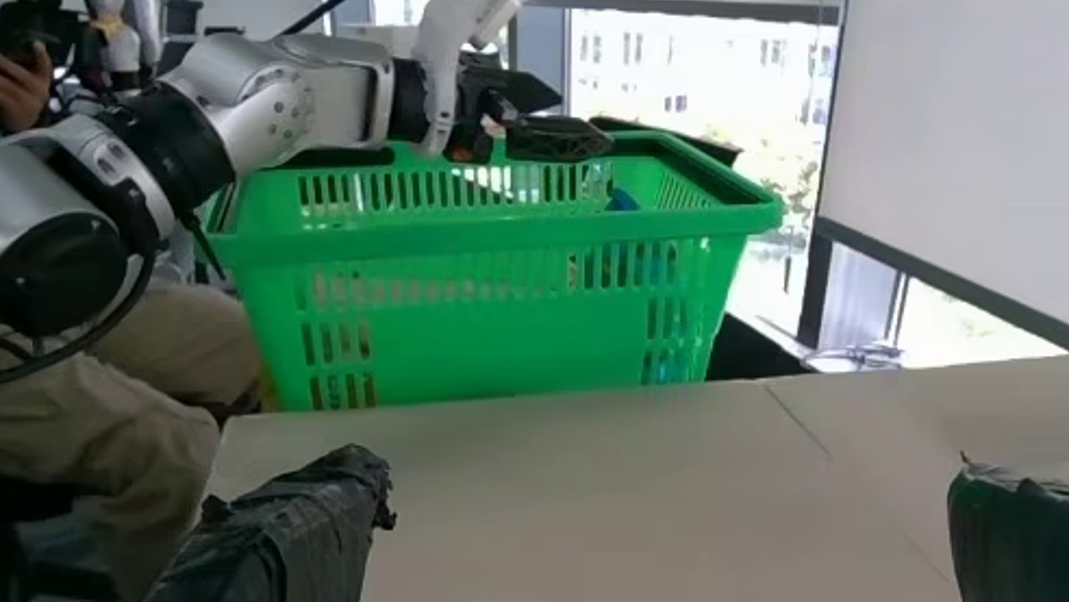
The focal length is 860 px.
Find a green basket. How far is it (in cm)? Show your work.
Pixel: (500, 274)
Edges: (238, 288), (745, 249)
Span in the image = sqrt((745 - 238)**2 + (288 - 249)**2) = 508 px
Actual span ~ 31.6 cm
Depth = focal length * actual span / span in the image = 860 * 31.6 / 508 = 53.5 cm
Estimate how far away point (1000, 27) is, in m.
0.86
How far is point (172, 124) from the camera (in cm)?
39.9
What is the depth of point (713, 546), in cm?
41.1
